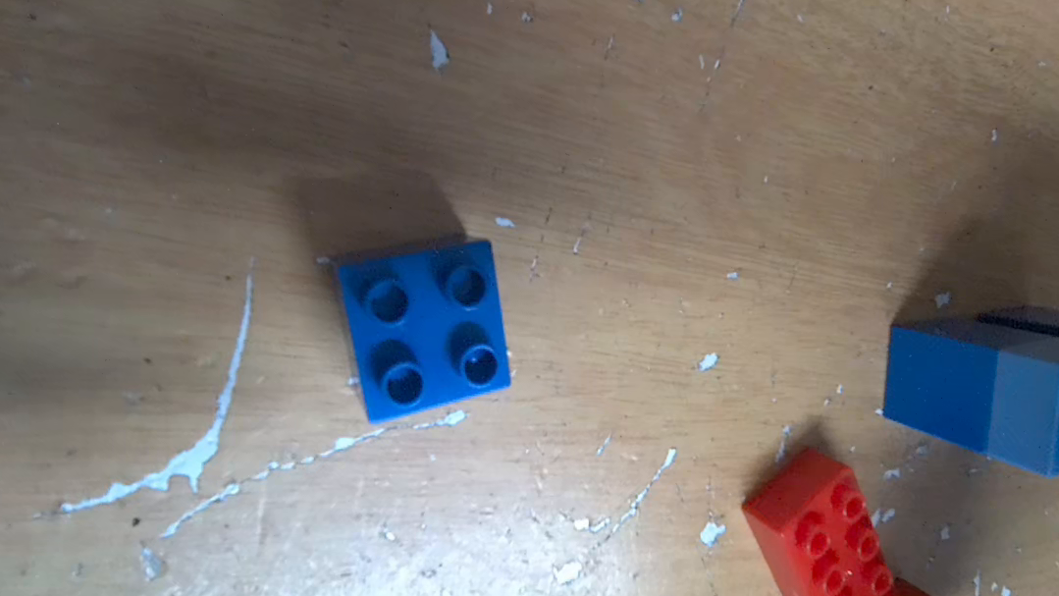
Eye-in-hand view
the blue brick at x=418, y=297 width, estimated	31 mm
